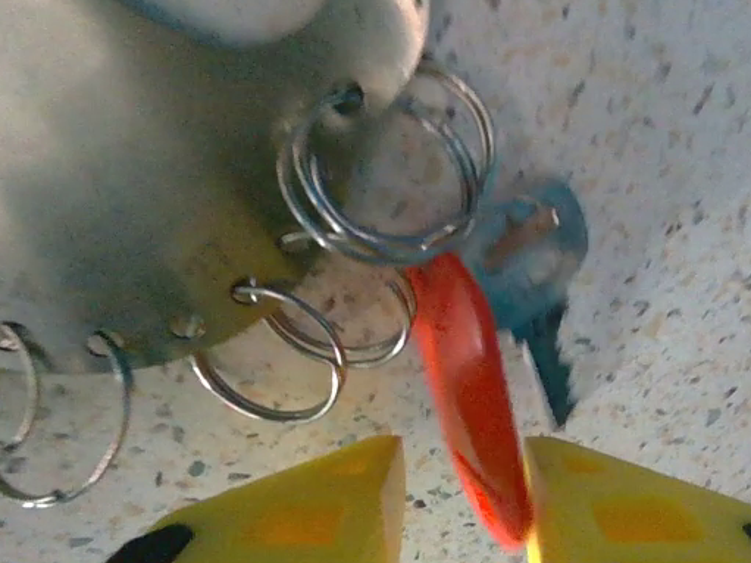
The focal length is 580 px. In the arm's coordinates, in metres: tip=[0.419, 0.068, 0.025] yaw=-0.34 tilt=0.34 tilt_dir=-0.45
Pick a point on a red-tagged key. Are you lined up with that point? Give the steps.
Red-tagged key: pixel (454, 325)
Spot straight below the gripper: (463, 463)
Offset right in the picture ~ 0.000 m
Offset up in the picture ~ 0.026 m
Picture right, in the arm's axes = (cos(yaw), sin(yaw)) = (cos(-0.34), sin(-0.34)) = (0.943, -0.333)
Picture up, in the arm's axes = (-sin(yaw), cos(yaw)) = (0.333, 0.943)
Move = offset right * picture right + offset up * picture up = 0.000 * (0.943, -0.333) + 0.026 * (0.333, 0.943) = (0.009, 0.025) m
Target = tip + move = (0.419, 0.068) + (0.009, 0.025) = (0.428, 0.093) m
Length of the move = sqrt(0.009**2 + 0.025**2) = 0.027 m
Lined up (within 0.02 m)? 0.027 >= 0.02, so no
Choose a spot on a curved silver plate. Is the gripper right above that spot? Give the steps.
Curved silver plate: pixel (131, 199)
Spot straight below the gripper: (463, 463)
Offset right in the picture ~ -0.038 m
Offset up in the picture ~ 0.048 m
Picture right, in the arm's axes = (cos(yaw), sin(yaw)) = (cos(-0.34), sin(-0.34)) = (0.943, -0.333)
Picture up, in the arm's axes = (-sin(yaw), cos(yaw)) = (0.333, 0.943)
Move = offset right * picture right + offset up * picture up = -0.038 * (0.943, -0.333) + 0.048 * (0.333, 0.943) = (-0.020, 0.058) m
Target = tip + move = (0.419, 0.068) + (-0.020, 0.058) = (0.399, 0.126) m
Length of the move = sqrt((-0.020)**2 + 0.058**2) = 0.061 m
Lined up (within 0.02 m)? 0.061 >= 0.02, so no
